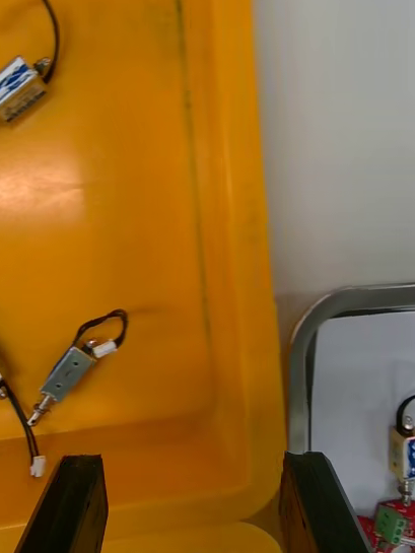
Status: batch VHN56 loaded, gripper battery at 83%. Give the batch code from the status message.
VHN56
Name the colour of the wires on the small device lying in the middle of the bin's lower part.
The wires are black.
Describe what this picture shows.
A gripper's two dark fingers reach over a yellow-orange bin holding a few small metal devices with wires, beside a metal-rimmed tray holding a similar device on a pale surface.
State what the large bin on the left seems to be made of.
It seems to be made of plastic.
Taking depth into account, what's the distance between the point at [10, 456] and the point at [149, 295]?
0.114 m
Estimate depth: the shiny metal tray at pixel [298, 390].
0.217 m
